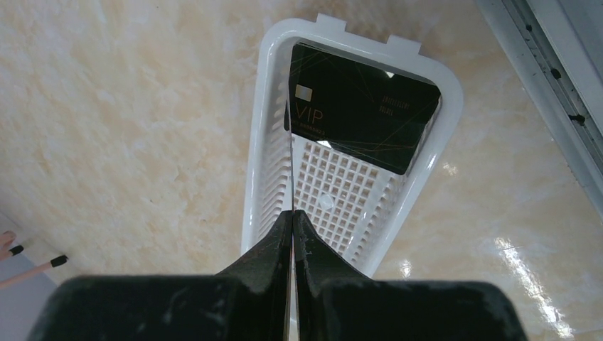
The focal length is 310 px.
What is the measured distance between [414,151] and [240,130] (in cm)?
14.2

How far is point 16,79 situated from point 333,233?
0.41 metres

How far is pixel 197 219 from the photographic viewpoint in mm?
358

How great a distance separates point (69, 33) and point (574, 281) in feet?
1.49

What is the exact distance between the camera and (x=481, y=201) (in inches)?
7.91

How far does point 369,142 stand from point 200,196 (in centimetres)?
21.2

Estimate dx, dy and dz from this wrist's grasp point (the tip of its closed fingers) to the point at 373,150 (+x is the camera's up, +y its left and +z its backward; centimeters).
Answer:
(3.4, -4.8, -4.1)

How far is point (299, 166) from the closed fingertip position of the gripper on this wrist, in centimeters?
10.0

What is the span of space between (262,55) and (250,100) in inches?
2.89

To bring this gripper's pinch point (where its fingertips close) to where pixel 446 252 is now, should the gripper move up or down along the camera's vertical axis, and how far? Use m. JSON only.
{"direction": "down", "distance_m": 0.041}

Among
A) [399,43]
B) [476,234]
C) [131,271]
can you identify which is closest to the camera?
[399,43]

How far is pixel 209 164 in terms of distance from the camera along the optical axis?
0.30 metres

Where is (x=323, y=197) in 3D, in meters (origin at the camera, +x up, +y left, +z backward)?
(-0.020, -0.018, -0.252)

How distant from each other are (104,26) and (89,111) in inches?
4.55

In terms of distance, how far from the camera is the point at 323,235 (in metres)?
0.27

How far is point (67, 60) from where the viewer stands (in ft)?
1.00

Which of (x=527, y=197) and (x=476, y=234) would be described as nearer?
(x=527, y=197)

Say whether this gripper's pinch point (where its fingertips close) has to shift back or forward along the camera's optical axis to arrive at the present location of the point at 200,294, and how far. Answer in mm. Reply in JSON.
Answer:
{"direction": "back", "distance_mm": 117}

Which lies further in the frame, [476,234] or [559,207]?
[476,234]

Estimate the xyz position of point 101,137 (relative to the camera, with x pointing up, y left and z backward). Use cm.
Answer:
(4.1, 23.2, -35.3)

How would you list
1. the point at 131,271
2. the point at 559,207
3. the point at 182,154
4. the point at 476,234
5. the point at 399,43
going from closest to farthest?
the point at 399,43, the point at 559,207, the point at 476,234, the point at 182,154, the point at 131,271

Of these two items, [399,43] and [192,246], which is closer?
[399,43]

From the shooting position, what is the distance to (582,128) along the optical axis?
177 mm

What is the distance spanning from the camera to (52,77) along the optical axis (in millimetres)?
331

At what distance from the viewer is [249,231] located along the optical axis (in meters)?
0.26

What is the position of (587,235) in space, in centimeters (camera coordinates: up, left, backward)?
(-3.8, -17.3, -18.4)

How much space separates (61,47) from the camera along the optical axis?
0.30 meters
